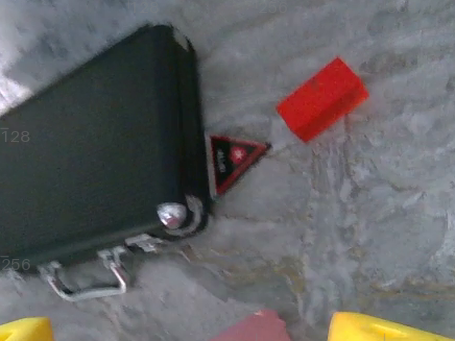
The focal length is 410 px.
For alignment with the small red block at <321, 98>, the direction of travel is right.
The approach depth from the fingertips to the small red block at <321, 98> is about 9.0 inches.
